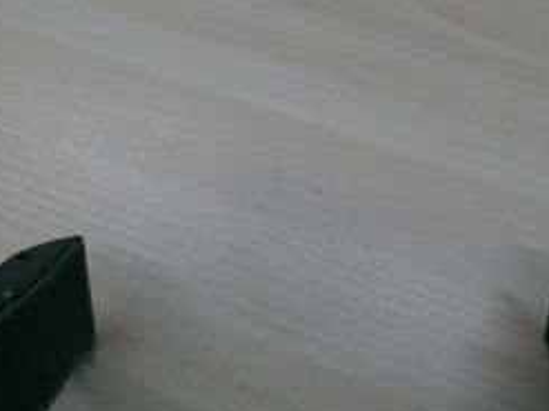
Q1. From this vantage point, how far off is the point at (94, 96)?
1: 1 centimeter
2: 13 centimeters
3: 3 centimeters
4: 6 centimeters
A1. 2

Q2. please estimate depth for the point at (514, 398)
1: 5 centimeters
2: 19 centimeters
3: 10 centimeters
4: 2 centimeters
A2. 3

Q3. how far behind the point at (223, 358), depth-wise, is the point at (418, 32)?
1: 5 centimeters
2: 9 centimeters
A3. 1

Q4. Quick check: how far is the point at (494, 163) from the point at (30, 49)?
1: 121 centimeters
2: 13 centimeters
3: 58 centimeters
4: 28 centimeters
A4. 2

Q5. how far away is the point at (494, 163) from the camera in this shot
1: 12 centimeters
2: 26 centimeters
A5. 1

